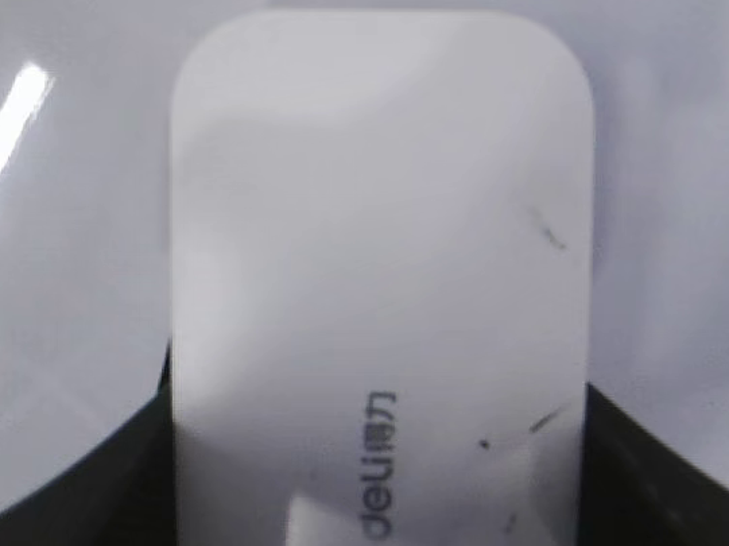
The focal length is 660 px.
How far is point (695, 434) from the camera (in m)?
0.147
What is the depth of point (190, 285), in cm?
9.6
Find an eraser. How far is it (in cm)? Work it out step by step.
Pixel: (379, 330)
Opposite edges: (171, 318), (588, 318)
Size in the image = 588 - 171 = 417 px
Real size ~ 6.0 cm
Distance from the camera = focal length * real size / size in the image = 660 * 6.0 / 417 = 9.5 cm
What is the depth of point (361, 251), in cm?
9.5
